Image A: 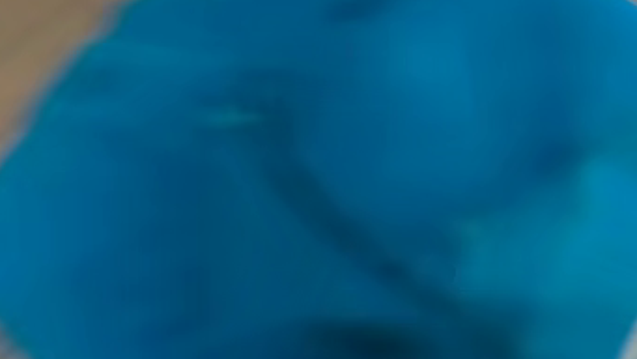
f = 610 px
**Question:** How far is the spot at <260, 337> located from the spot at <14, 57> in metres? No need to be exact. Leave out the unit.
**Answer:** 0.21

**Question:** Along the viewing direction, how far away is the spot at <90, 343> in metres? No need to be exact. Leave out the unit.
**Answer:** 0.25

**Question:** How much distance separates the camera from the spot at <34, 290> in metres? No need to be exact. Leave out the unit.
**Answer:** 0.26

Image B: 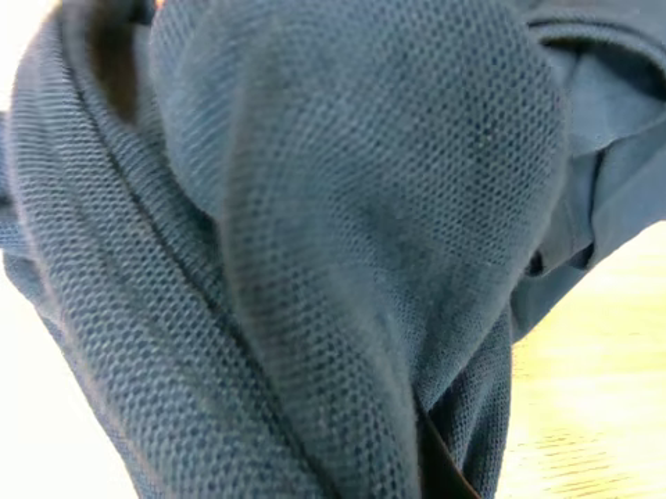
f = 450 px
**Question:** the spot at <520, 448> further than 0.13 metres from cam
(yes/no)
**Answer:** yes

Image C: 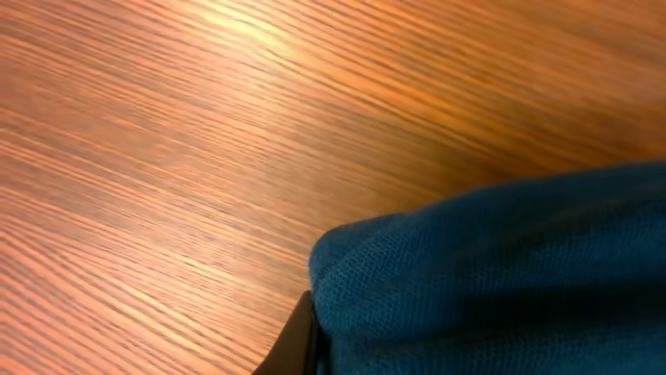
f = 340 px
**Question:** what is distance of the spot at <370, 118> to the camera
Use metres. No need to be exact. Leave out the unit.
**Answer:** 0.13

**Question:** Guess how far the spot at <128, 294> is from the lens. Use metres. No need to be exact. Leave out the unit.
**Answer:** 0.16

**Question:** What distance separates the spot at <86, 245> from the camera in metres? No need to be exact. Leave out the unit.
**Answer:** 0.16

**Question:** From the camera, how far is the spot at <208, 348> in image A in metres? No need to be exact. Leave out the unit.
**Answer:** 0.24

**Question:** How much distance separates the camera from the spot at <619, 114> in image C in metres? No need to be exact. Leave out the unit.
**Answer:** 0.12

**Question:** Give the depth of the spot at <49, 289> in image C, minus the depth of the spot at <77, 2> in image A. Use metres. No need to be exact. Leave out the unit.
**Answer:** -0.18

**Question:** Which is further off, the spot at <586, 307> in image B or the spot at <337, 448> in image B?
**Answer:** spot at <586, 307> in image B

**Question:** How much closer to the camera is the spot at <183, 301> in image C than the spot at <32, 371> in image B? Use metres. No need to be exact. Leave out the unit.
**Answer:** 0.03

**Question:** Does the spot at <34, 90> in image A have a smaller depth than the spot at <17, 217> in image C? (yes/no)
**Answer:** no

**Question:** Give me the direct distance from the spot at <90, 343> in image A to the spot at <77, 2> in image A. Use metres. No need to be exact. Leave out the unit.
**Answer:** 0.20

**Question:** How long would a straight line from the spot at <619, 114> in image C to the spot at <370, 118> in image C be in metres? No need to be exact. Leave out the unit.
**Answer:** 0.09

